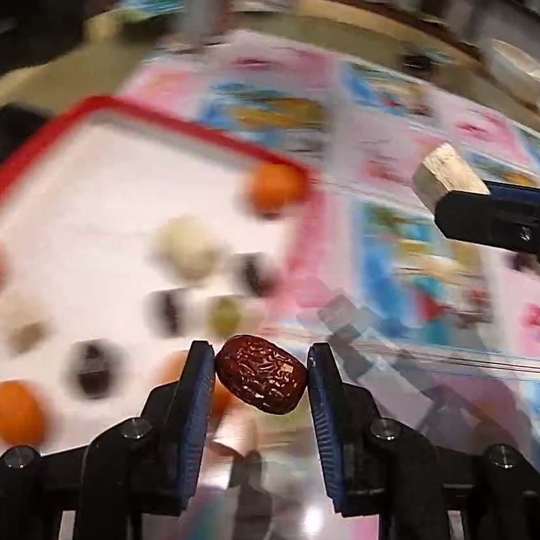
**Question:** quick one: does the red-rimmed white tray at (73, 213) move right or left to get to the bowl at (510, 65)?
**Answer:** right

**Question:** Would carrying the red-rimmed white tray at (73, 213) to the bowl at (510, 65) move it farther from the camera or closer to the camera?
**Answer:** farther

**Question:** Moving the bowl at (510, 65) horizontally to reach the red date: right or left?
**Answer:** left

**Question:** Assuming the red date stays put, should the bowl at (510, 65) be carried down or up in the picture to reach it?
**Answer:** down

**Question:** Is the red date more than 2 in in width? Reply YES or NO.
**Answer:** NO

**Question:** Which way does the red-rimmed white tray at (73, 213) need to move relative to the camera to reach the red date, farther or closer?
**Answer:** closer

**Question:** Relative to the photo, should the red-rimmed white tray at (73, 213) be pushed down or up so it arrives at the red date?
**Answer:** down

